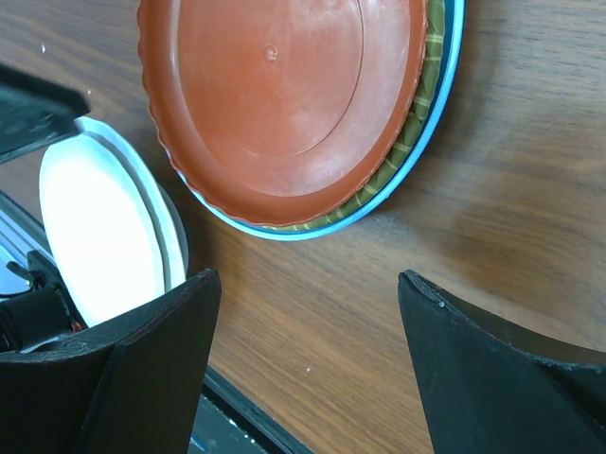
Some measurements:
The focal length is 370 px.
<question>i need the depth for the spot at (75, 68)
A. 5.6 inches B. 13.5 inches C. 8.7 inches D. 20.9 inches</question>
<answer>B</answer>
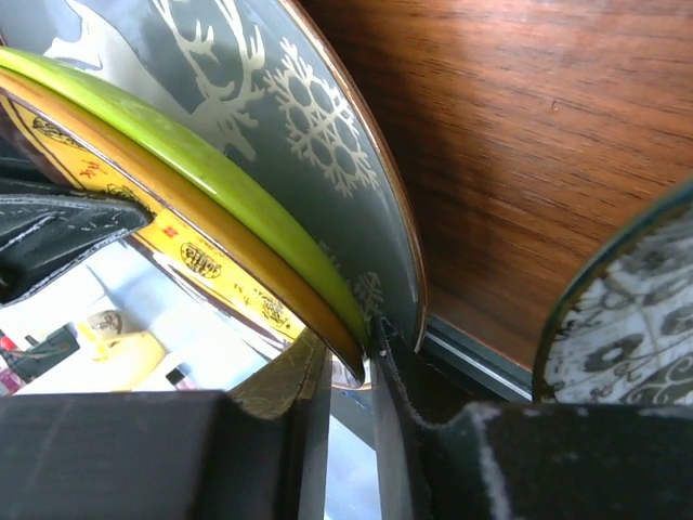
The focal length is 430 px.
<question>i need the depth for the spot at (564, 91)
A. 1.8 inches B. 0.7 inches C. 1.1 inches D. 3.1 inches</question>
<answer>D</answer>
